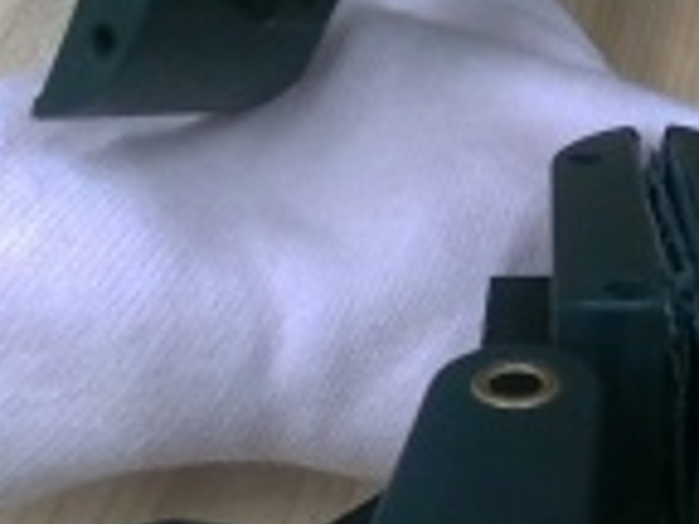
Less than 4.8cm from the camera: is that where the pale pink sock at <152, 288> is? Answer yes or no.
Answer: no
